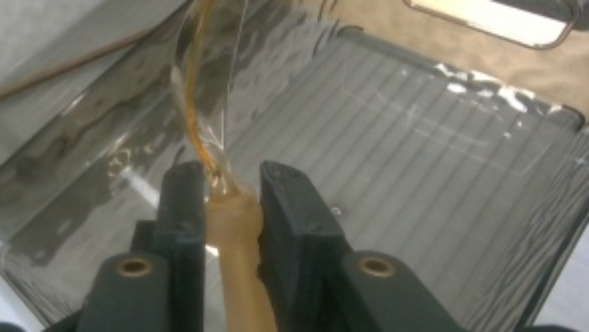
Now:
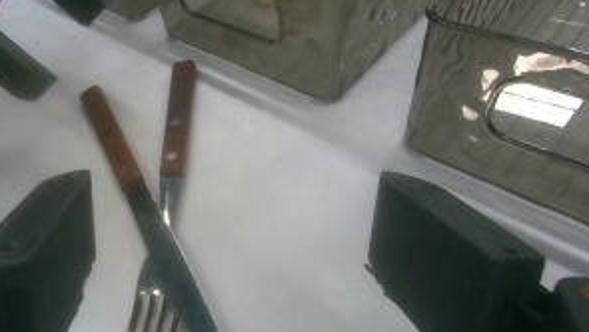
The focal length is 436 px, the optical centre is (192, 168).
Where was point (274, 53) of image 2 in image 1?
out of view
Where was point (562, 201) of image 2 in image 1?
out of view
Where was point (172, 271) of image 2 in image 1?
out of view
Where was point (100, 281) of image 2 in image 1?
out of view
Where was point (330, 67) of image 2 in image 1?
out of view
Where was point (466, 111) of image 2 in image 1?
out of view
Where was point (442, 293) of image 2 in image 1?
on the gripper
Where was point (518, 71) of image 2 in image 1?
out of view
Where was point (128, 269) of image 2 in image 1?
out of view
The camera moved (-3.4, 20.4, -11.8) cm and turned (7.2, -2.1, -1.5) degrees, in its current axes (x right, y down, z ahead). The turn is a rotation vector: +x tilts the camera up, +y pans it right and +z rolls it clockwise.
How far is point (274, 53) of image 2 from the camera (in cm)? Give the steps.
Same point in image 1: out of view, so can't triangulate
Depth ≈ 26.0 cm
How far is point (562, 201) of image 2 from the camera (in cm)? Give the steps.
Same point in image 1: out of view, so can't triangulate
Depth ≈ 18.2 cm
